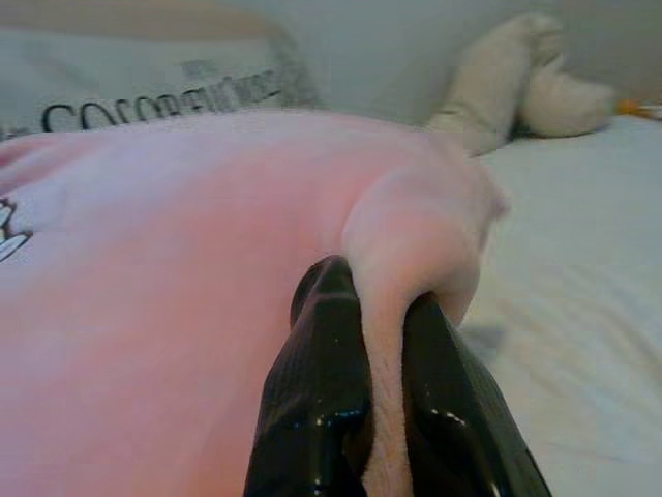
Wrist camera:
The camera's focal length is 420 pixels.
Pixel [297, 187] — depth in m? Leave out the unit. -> 0.129
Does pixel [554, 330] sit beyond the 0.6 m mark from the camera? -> no
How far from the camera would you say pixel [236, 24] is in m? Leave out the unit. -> 0.930
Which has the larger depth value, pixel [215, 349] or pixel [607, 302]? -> pixel [607, 302]
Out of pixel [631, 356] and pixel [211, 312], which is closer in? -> pixel [211, 312]
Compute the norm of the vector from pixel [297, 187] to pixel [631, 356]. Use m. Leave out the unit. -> 0.364
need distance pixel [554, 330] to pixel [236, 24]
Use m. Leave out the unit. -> 0.887
